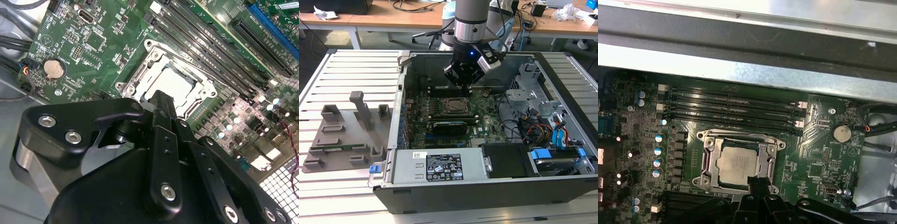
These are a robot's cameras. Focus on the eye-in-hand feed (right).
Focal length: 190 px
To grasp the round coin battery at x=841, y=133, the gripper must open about 2.3 cm.
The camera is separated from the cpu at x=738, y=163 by 21.1 cm.
